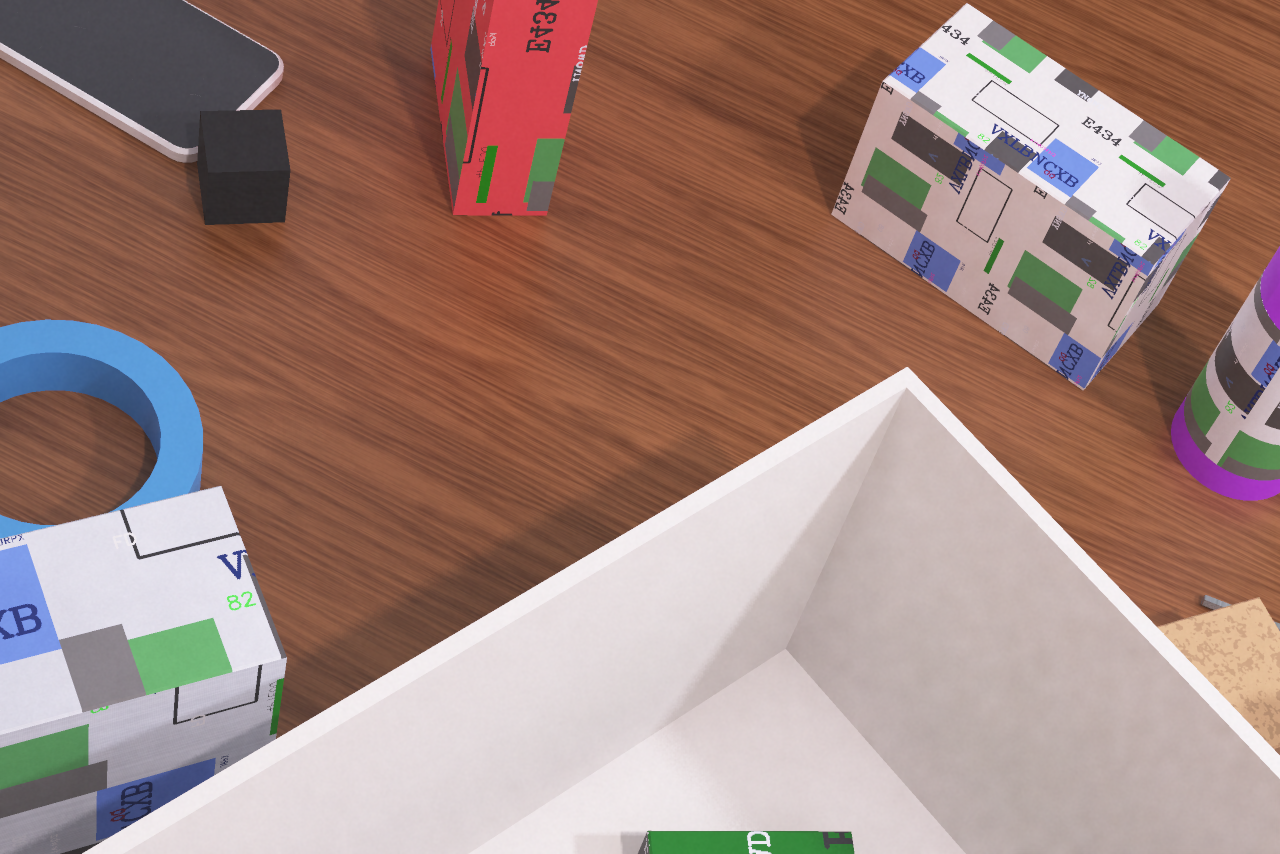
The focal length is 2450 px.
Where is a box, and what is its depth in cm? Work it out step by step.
Position in the image: (1025, 194)
Edge pixels: (876, 97), (1165, 289)
Size in pixels = sqrt((1165 - 876)**2 + (289 - 97)**2) = 347 px
True size ~ 14.5 cm
Distance from the camera = focal length * true size / size in pixels = 2450 * 14.5 / 347 = 102.4 cm
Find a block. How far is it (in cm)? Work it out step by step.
Position in the image: (243, 166)
Edge pixels: (241, 110), (245, 223)
Size in pixels = sqrt((245 - 241)**2 + (223 - 110)**2) = 113 px
True size ~ 4.5 cm
Distance from the camera = focal length * true size / size in pixels = 2450 * 4.5 / 113 = 97.6 cm
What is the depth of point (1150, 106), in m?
1.124
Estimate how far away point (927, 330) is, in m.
1.021
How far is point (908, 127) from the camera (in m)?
0.988
